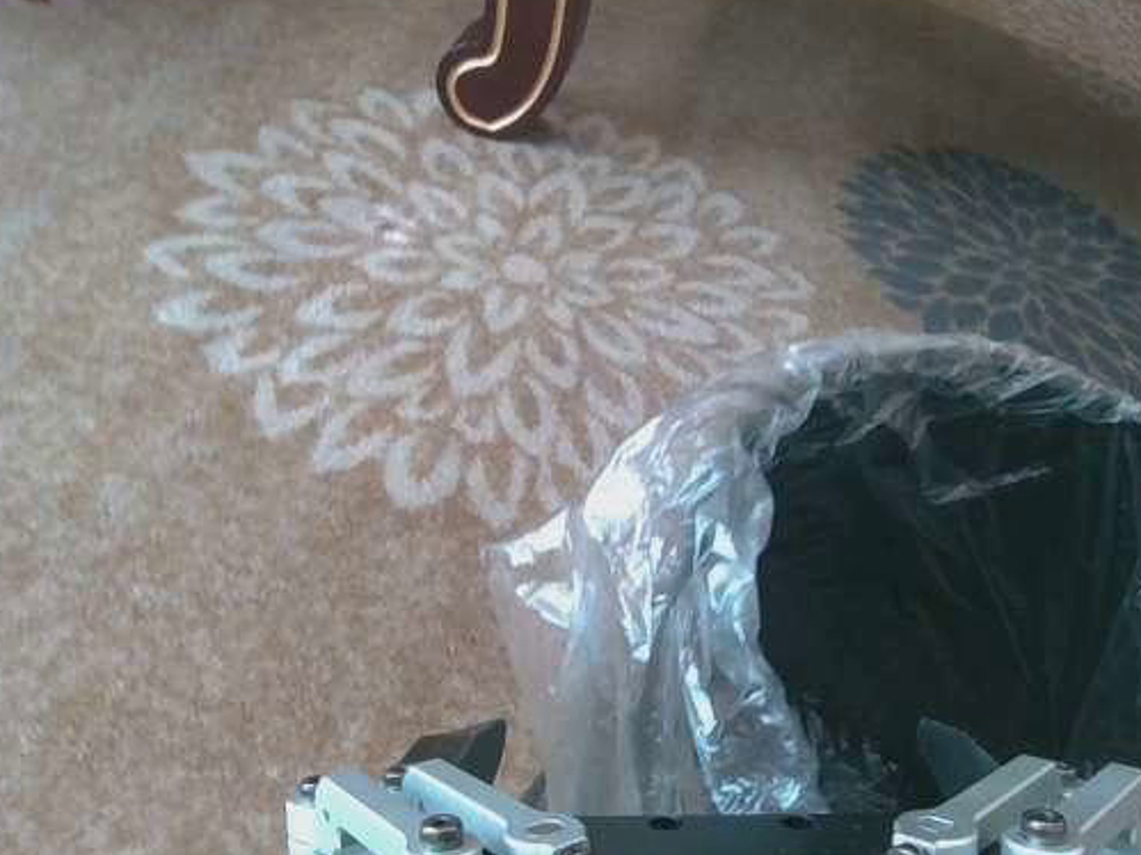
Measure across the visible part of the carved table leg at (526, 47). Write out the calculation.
True size ≈ 7.1 cm
Edge pixels: (478, 22), (565, 68)
Size in pixels = √((565 − 478)² + (68 − 22)²) = 98 px
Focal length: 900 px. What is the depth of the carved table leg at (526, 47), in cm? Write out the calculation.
Distance from the camera = focal length × true size ÷ size in pixels = 900 × 7.1 ÷ 98 = 65.2 cm
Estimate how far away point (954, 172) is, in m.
0.891
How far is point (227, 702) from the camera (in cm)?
40.3
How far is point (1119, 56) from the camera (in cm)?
122.4
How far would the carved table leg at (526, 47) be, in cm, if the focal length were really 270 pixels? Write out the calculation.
Distance from the camera = focal length × true size ÷ size in pixels = 270 × 7.1 ÷ 98 = 19.6 cm
